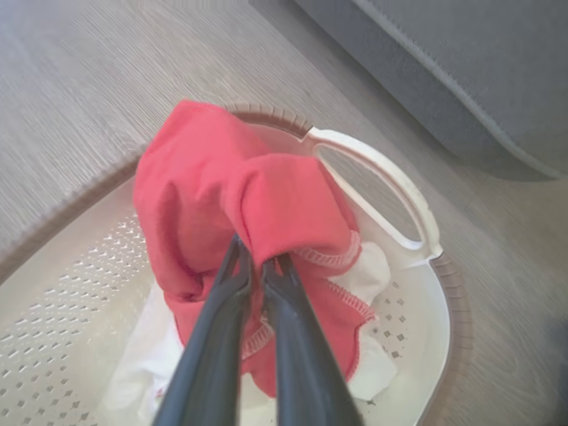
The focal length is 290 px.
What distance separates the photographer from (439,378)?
0.588 feet

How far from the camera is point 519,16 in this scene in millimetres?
190

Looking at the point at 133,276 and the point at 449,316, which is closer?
the point at 449,316

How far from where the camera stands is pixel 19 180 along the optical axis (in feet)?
0.957

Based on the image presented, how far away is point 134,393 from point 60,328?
9.9cm

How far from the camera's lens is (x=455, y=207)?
0.398 m

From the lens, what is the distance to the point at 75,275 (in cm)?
18.0

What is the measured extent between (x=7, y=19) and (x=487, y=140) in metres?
0.576

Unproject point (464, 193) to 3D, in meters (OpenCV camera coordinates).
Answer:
(0.245, -0.026, 0.406)

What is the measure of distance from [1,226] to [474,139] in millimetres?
480

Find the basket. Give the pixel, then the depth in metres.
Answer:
(54, 308), 0.185 metres

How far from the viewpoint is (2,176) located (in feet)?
0.946

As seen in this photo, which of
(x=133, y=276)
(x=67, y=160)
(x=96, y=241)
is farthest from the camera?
(x=67, y=160)

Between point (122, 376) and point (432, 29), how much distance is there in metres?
0.404

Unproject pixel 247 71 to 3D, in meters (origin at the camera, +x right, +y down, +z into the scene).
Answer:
(-0.050, -0.192, 0.383)

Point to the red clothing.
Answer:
(244,189)

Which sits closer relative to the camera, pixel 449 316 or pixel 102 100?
pixel 449 316

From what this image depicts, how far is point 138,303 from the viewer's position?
26.7cm

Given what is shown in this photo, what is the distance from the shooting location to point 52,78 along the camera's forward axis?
325mm
